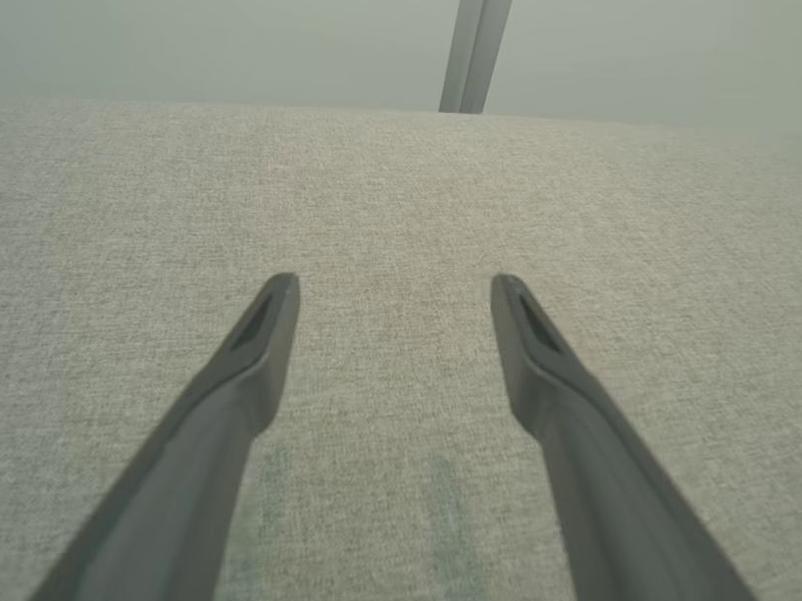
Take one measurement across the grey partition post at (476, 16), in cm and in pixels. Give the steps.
Physical size: about 6.2 cm
Edge pixels: (457, 13), (505, 22)
Size in pixels = sqrt((505 - 457)^2 + (22 - 13)^2) = 49 px
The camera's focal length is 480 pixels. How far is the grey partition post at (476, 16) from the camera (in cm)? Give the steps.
Depth = focal length * physical size / size in pixels = 480 * 6.2 / 49 = 60.7 cm
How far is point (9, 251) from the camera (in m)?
0.181
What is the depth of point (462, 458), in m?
0.142
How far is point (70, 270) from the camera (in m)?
0.177
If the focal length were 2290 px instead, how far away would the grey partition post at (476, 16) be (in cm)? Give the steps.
Depth = focal length * physical size / size in pixels = 2290 * 6.2 / 49 = 289.8 cm
